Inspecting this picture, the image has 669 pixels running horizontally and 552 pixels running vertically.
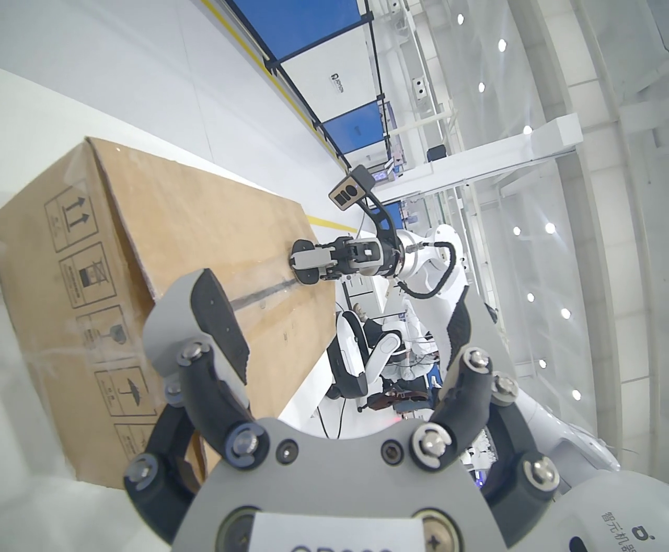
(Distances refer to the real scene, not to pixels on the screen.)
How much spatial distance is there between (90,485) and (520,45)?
22.444 feet

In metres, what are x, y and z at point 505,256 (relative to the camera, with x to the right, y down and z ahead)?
(3.934, -0.471, 5.910)

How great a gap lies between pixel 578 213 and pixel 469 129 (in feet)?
9.137

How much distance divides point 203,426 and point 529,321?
7507 millimetres

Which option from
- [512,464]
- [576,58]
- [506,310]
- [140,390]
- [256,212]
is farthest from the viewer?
[506,310]

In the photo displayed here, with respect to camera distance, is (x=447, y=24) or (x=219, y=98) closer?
(x=219, y=98)

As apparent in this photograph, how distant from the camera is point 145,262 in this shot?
144mm

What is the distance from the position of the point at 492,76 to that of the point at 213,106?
18.664ft

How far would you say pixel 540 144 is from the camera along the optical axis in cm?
407.5

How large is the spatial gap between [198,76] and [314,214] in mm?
1668

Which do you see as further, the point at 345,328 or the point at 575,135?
the point at 575,135

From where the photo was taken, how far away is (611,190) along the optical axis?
366.7 cm

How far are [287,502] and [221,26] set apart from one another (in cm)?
278.1

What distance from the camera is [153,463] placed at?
6.2 centimetres

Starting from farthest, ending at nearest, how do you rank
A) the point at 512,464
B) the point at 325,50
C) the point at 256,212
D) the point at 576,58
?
the point at 576,58, the point at 325,50, the point at 256,212, the point at 512,464

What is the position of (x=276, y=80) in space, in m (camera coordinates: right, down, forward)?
(-0.724, -2.159, 2.660)

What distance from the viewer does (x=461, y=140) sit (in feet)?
17.649

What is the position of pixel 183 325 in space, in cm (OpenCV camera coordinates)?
(-5.2, 1.6, 8.0)

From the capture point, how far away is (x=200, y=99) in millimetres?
1417

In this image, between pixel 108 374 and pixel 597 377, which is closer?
pixel 108 374

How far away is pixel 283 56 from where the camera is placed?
2.437m

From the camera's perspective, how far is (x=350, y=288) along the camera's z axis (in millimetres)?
3281

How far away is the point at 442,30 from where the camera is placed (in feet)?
16.255
